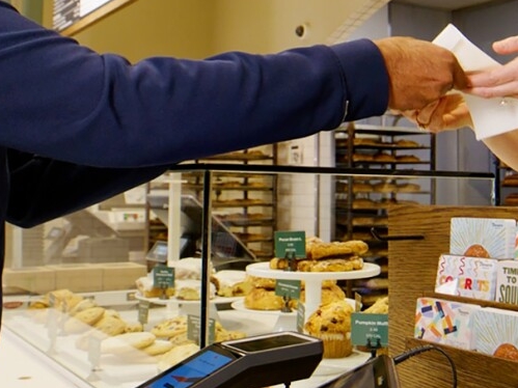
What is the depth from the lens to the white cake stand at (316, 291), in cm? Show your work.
Edge pixels: (245, 273), (380, 273)
True size across the view ≈ 28.7 cm
Size in the image = 380 - 245 = 135 px
Focal length ≈ 840 px
Depth = focal length × true size / size in the image = 840 × 28.7 / 135 = 178.6 cm
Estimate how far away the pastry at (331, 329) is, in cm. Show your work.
Edge pixels: (332, 301), (332, 359)
True size across the view ≈ 11.9 cm
Size in the image = 359 - 301 = 58 px
Depth = focal length × true size / size in the image = 840 × 11.9 / 58 = 172.3 cm
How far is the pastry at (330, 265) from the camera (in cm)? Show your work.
Edge pixels: (296, 267), (365, 263)
True size across the view ≈ 15.0 cm
Size in the image = √((365 - 296)² + (267 - 263)²) = 69 px
Depth = focal length × true size / size in the image = 840 × 15.0 / 69 = 182.6 cm
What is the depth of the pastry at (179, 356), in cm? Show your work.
Edge pixels: (156, 366), (196, 344)
True size across the view ≈ 10.3 cm
Size in the image = √((196 - 156)² + (366 - 344)²) = 46 px
Depth = focal length × true size / size in the image = 840 × 10.3 / 46 = 188.1 cm
